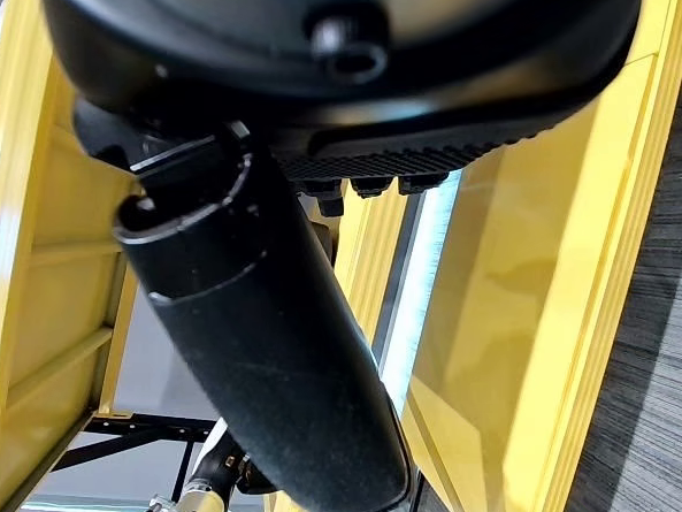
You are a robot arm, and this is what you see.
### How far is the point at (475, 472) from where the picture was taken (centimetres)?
About 66.6 cm from the camera.

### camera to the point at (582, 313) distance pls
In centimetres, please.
It's 53.2 cm away.

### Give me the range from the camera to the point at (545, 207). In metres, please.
Looks like 0.637 m.

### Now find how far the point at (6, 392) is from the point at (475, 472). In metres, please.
About 0.747 m, straight-line.

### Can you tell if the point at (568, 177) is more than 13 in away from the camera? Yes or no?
Yes

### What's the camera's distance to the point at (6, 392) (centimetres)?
38.4 cm from the camera.

